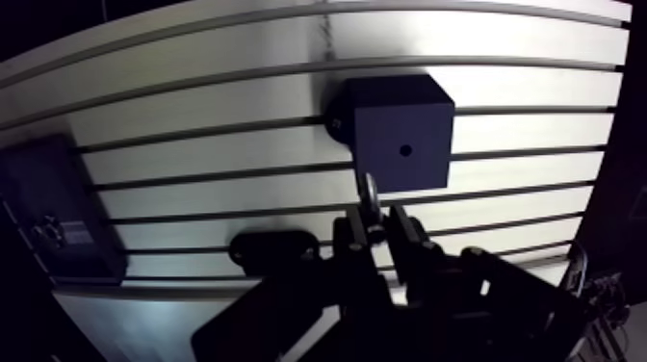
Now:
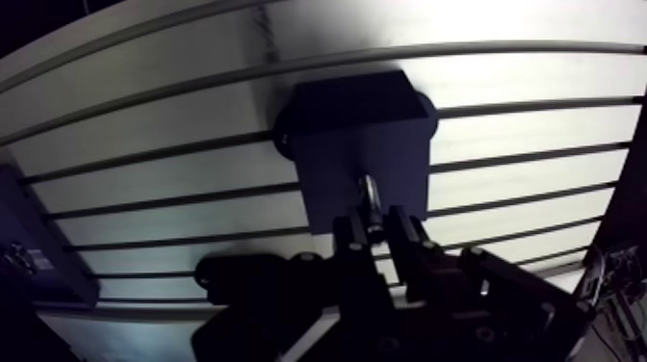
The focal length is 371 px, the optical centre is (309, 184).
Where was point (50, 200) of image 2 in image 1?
[98, 171]
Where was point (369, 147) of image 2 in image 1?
[409, 124]
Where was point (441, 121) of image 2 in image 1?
[457, 118]
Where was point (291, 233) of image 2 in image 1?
[327, 210]
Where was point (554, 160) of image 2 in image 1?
[543, 157]
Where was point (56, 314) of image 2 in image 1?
[73, 293]
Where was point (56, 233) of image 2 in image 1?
[96, 205]
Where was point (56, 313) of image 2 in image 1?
[74, 292]
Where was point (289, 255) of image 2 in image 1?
[321, 233]
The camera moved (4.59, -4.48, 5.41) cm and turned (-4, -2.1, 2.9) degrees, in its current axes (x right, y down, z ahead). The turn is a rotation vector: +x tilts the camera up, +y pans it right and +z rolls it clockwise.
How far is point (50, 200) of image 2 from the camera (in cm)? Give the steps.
Same point in image 1: (98, 171)
Lens distortion: too large to triangulate
Depth by eye ≈ 31.5 cm
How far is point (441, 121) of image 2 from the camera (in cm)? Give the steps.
Same point in image 1: (457, 118)
Lens distortion: too large to triangulate
Depth by eye ≈ 26.1 cm
